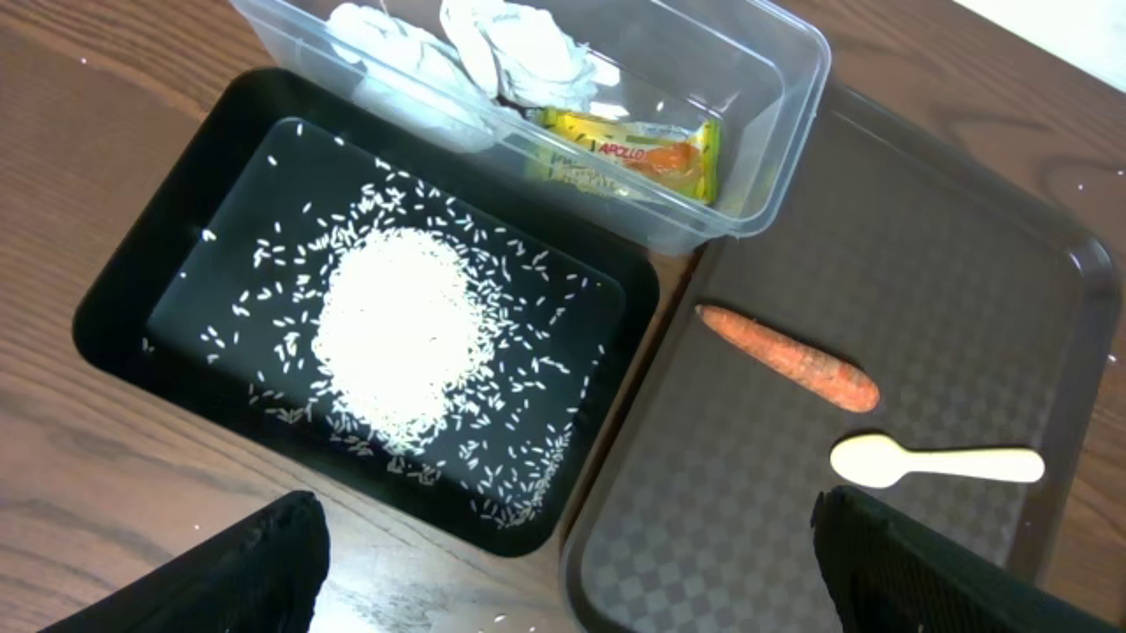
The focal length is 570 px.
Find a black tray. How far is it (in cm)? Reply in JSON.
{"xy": [287, 150], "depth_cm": 35.2}
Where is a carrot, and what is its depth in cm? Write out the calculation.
Location: (806, 366)
Endpoints: (697, 312), (877, 401)
Apparent span = sqrt((877 - 697)**2 + (401 - 312)**2) = 201 px
Actual span ~ 13.8 cm
Depth = focal length * actual span / apparent span = 570 * 13.8 / 201 = 39.1 cm
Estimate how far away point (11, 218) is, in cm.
32.5
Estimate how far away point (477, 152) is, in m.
0.328
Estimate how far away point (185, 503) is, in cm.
31.8
